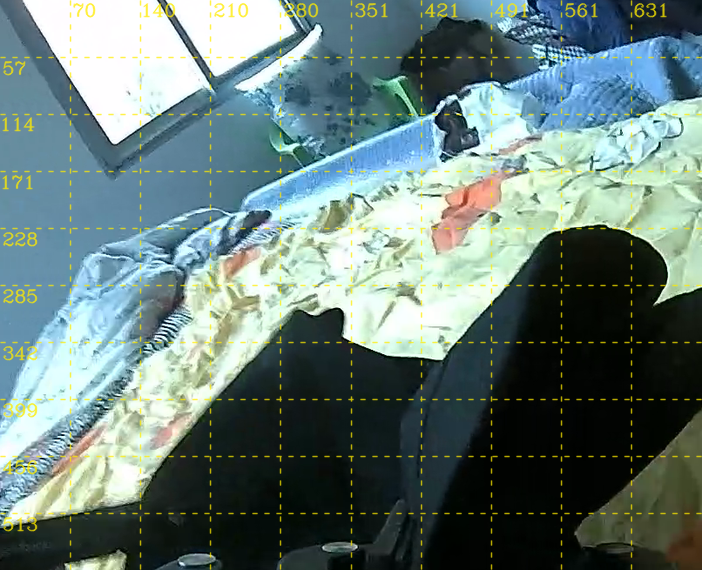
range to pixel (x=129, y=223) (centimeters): 230.8
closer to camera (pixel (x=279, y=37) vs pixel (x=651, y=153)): pixel (x=651, y=153)
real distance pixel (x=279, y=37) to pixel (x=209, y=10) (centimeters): 33.4
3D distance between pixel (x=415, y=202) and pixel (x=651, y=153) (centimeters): 32.2
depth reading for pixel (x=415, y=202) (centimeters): 78.5
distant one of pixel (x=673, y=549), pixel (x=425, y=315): pixel (x=425, y=315)
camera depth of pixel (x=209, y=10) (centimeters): 255.4
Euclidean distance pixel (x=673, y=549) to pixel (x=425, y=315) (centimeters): 32.2
